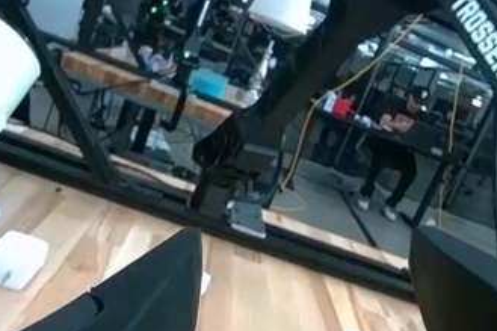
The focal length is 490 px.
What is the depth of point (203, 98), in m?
1.691
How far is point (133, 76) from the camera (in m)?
1.638
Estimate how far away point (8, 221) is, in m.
0.503
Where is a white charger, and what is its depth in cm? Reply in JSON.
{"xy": [12, 259], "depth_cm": 40.3}
